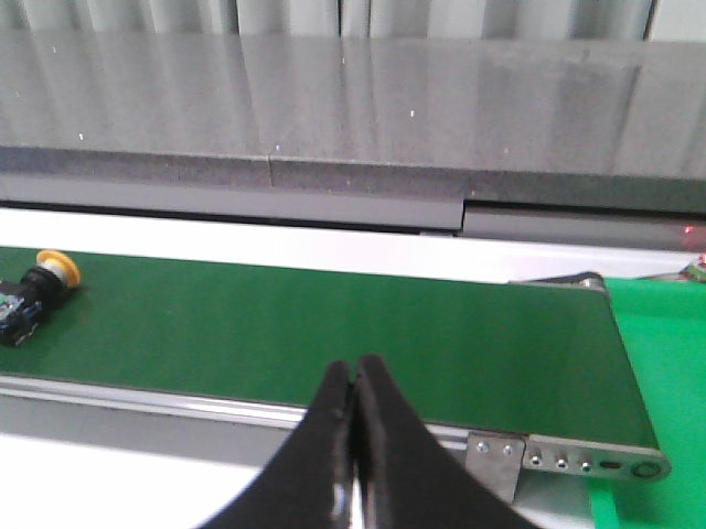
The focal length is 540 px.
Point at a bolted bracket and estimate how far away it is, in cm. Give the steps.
Pixel: (493, 454)
Edge pixels: (465, 460), (518, 470)
Apparent size = √((518 − 465)² + (470 − 460)²) = 54 px
True size ≈ 3.3 cm
Distance = focal length × true size ÷ apparent size = 540 × 3.3 ÷ 54 = 33.0 cm
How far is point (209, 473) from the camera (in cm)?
39.3
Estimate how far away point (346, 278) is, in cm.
46.0
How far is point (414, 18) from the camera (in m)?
1.134
